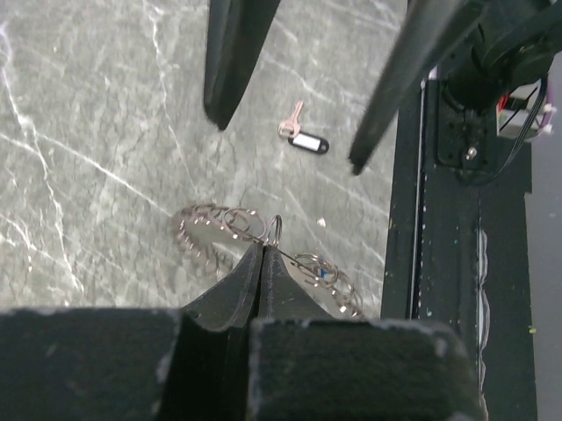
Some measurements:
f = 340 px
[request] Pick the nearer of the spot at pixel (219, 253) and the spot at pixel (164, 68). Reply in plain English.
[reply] Looks like the spot at pixel (219, 253).
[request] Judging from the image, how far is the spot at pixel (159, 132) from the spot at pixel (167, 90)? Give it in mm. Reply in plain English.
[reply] Looks like 56 mm.
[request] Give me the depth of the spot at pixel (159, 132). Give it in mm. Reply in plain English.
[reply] Close to 397 mm.
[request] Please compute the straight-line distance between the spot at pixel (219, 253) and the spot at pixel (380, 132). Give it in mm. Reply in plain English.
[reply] About 296 mm apart.
